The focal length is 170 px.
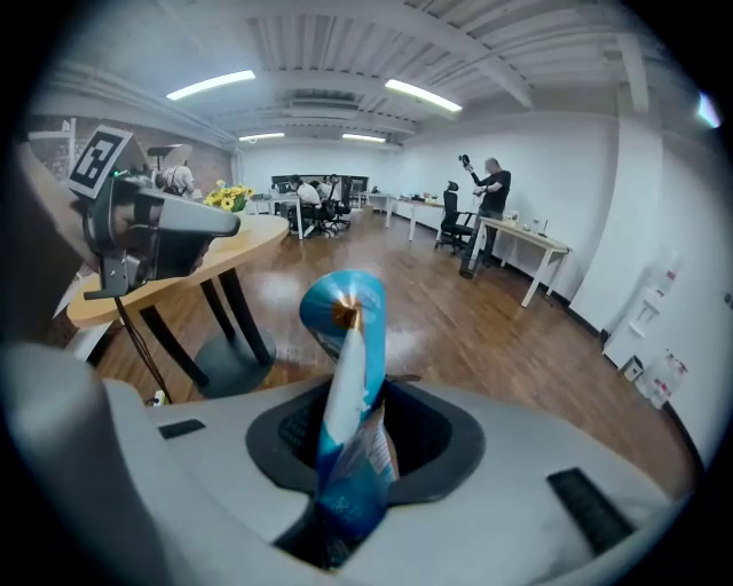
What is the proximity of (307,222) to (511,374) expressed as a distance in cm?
339.9

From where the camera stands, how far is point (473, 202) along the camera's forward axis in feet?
9.005

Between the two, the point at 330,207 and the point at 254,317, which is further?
the point at 330,207

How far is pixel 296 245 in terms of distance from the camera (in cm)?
263.3

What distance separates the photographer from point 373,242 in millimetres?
2889

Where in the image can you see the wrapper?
[343,377]

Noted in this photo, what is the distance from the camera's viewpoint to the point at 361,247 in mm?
2604

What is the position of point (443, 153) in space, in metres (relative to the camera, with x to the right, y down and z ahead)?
(1.742, -3.111, 3.109)

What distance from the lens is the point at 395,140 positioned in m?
4.602

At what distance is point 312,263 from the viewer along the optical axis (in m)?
2.056

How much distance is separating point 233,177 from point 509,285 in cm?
761.9

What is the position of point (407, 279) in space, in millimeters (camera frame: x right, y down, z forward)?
(427, -125, 1792)

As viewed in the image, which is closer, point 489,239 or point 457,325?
point 457,325

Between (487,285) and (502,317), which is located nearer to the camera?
(502,317)

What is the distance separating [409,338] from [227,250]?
3.465 ft

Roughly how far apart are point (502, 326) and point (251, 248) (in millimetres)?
1671

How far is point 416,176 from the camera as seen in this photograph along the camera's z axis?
422.5 cm

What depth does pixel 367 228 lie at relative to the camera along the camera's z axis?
383.7 centimetres
